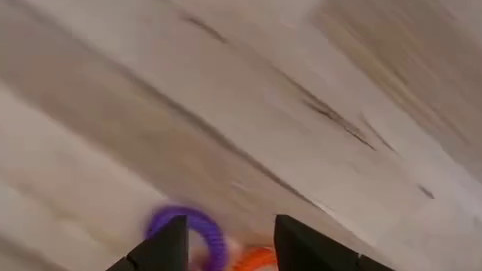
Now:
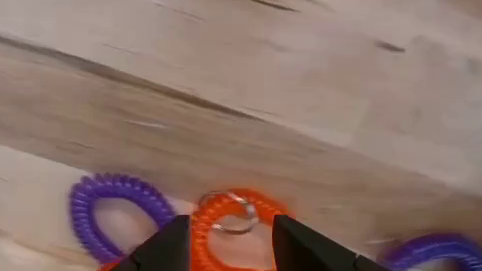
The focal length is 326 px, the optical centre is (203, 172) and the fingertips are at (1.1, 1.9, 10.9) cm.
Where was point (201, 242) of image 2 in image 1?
out of view
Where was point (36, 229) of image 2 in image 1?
[106, 226]
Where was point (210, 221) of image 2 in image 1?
[254, 267]
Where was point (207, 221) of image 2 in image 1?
[252, 266]
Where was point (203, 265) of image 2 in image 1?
out of view
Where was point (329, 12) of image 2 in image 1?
[398, 158]
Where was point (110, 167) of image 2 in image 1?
[191, 202]
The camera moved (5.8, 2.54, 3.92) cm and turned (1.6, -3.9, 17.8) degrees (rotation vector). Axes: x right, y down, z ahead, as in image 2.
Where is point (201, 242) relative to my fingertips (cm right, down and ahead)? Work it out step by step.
Match in image 1: out of view, so can't triangulate
Depth by eye ~ 16.4 cm
Right of the camera = (x - centre x) * depth / focal length = (201 - 203) * 16.4 / 326 = -0.1 cm
Down from the camera = (y - centre y) * depth / focal length = (242 - 172) * 16.4 / 326 = 3.5 cm
Offset = (right, down, depth) - fingertips = (-0.1, 3.5, 16.4) - (1.1, 1.9, 10.9) = (-1.2, 1.6, 5.5) cm
Would the fingertips close on that exact spot? no
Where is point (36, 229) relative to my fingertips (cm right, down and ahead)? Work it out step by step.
Match in image 1: (106, 226)
Lens distortion: small
Without the rotation = (106, 226) rotated by (-1.6, 3.9, -17.8) degrees = (151, 258)
Parallax in x = 151 - 36 = 115 px
Pixels from centre = 151 - 203 = -52 px
Depth = (focal length * move right - pixels from centre * move ahead) / parallax = (326 * 5.8 - (-52) * 3.92) / 115 = (1890.8 - (-203.84)) / 115 = 2094.64 / 115 = 18.2 cm
Right of the camera = (x - centre x) * depth / focal length = (36 - 203) * 18.2 / 326 = -9.3 cm
Down from the camera = (y - centre y) * depth / focal length = (229 - 172) * 18.2 / 326 = 3.2 cm
Offset = (right, down, depth) - fingertips = (-9.3, 3.2, 18.2) - (1.1, 1.9, 10.9) = (-10.4, 1.3, 7.3) cm
Would the fingertips close on that exact spot? no
